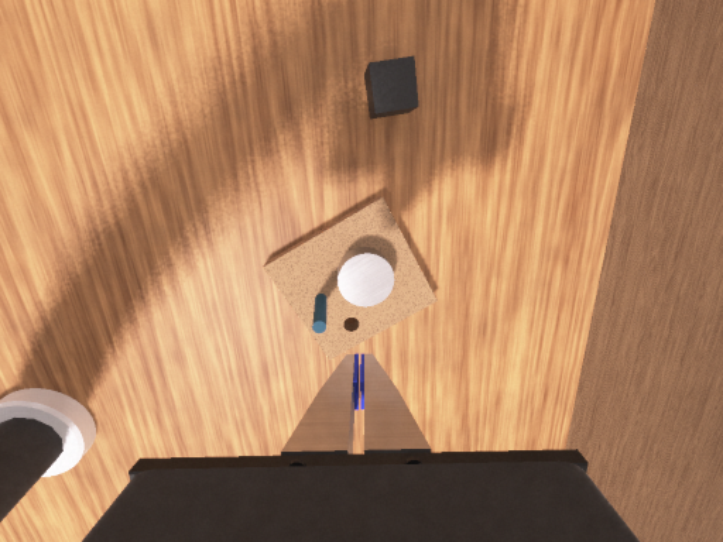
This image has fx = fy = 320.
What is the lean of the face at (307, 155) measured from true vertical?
Around 90°
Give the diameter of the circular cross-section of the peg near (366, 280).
Around 4.6 cm
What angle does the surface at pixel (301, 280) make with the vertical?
Around 90°
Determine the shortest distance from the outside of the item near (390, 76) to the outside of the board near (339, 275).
Around 6.0 cm
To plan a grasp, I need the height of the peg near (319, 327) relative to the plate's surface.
Around 5.2 cm
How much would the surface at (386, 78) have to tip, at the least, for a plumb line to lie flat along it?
Around 90°
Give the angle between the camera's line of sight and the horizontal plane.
Around 71°
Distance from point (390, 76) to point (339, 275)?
Around 14.7 cm
